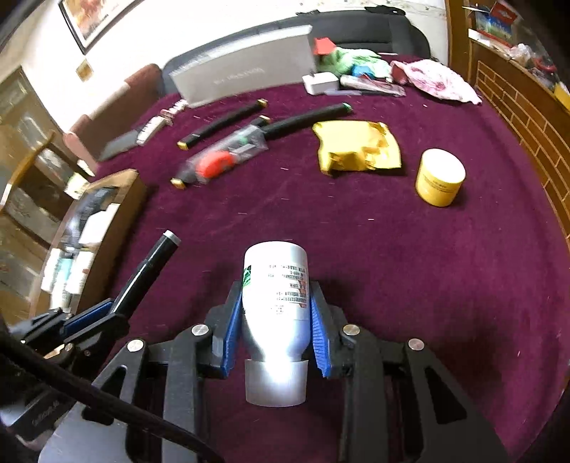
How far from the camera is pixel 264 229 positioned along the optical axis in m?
0.18

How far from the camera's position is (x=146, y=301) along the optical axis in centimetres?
17.6

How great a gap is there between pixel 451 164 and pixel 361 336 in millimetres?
154

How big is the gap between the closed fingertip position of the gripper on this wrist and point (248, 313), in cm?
3.9

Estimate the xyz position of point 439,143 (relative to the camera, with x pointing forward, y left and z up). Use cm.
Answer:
(17.9, -18.4, 10.1)

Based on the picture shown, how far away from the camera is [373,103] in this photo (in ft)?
0.80

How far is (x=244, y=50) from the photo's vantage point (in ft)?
0.90

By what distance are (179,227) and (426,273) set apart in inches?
8.90

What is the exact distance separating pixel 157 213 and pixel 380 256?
239 millimetres

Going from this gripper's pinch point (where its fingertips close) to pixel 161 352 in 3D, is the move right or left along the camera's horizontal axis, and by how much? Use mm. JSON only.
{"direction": "left", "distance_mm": 43}

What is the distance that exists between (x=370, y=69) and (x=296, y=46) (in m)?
0.14

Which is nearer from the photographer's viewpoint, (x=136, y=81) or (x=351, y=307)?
(x=351, y=307)

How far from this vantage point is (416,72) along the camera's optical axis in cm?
21.3

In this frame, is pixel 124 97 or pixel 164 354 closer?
pixel 164 354

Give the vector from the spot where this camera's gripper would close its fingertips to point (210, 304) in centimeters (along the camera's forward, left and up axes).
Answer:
(2.9, 5.0, -1.8)

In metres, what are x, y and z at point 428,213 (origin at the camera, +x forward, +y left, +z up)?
(0.146, -0.125, 0.017)

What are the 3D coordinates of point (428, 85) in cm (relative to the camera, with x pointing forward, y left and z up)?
(20.7, -22.9, 22.1)

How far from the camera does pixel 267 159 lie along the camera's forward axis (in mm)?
229

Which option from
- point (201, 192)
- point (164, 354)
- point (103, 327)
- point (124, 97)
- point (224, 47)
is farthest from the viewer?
point (124, 97)

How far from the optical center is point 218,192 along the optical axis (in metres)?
0.22

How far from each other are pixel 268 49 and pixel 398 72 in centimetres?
21.7

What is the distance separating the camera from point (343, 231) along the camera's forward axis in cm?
16.1

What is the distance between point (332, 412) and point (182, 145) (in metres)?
0.35

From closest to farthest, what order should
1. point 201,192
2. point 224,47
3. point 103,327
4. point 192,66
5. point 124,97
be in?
point 103,327 < point 201,192 < point 192,66 < point 224,47 < point 124,97

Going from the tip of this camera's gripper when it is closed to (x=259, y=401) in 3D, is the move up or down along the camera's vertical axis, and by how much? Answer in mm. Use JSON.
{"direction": "down", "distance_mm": 35}

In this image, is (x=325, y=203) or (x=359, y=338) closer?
(x=359, y=338)

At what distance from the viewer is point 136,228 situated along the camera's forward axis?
0.777ft
